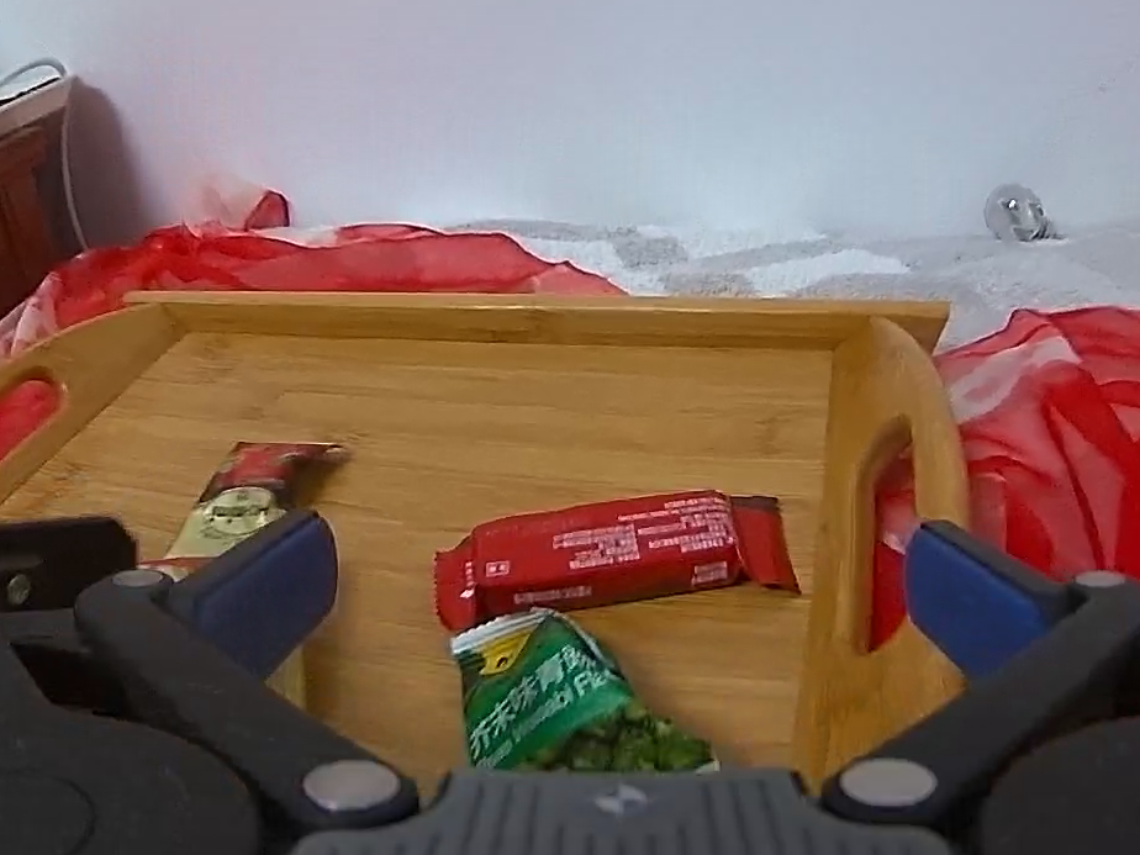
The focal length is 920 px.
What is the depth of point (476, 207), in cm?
57.5
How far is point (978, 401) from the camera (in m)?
0.29
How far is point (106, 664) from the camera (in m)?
0.07
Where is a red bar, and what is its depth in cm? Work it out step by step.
Location: (611, 550)
Opposite edges: (435, 577), (784, 536)
Size in pixels = √((784 − 435)² + (577 − 536)²) = 351 px
Physical size ≈ 9.3 cm
Distance = focal length × physical size / size in pixels = 920 × 9.3 / 351 = 24.4 cm
